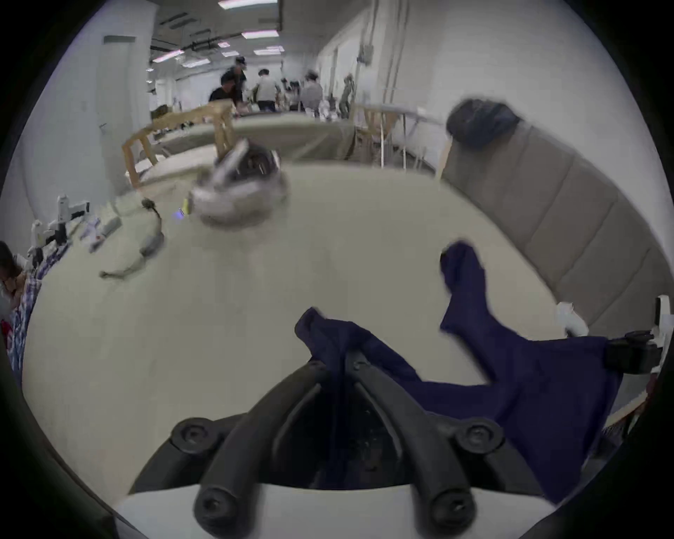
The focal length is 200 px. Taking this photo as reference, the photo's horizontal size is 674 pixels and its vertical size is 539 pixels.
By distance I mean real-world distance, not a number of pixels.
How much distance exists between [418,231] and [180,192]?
65.0 cm

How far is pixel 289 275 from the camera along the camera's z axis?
0.282 metres

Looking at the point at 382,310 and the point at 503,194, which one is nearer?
the point at 382,310

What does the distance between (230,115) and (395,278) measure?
3.643 ft

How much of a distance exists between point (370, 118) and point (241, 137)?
133.4 centimetres

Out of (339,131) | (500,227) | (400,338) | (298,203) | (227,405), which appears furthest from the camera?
(339,131)

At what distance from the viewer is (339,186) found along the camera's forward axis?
516 mm

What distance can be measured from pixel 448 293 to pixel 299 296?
0.239 metres

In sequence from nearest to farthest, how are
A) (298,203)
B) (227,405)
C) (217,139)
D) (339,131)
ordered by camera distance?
1. (227,405)
2. (298,203)
3. (217,139)
4. (339,131)

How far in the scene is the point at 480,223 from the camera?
0.515 m

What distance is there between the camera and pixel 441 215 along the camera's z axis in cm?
49.1

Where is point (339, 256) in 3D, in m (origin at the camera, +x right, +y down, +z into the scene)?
(0.004, -0.022, 0.322)

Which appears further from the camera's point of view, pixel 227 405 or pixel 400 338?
pixel 400 338

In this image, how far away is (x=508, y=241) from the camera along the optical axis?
19.03 inches

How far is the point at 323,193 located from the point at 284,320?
0.347 meters

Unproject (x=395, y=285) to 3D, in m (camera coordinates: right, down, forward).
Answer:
(0.089, 0.023, 0.296)

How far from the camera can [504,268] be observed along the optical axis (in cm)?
37.7

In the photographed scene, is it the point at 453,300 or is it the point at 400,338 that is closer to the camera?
the point at 400,338

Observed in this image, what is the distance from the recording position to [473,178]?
578mm

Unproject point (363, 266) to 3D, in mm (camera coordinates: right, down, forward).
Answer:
(42, -6, 314)

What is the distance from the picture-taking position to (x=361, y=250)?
0.340 m

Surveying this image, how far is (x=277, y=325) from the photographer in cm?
22.9

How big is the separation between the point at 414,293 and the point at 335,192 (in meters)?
0.326
